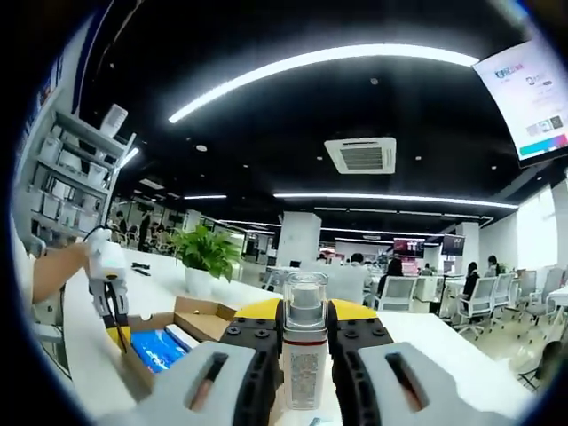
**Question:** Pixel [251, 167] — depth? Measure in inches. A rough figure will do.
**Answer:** 138

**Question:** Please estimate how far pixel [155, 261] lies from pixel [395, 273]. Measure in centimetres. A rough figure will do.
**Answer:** 273

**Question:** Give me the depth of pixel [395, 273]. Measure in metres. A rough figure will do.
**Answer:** 2.23

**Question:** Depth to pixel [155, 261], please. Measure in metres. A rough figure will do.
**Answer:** 1.16

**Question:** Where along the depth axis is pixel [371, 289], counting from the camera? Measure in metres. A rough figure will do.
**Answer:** 2.49

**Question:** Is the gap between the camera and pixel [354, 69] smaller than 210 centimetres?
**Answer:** Yep

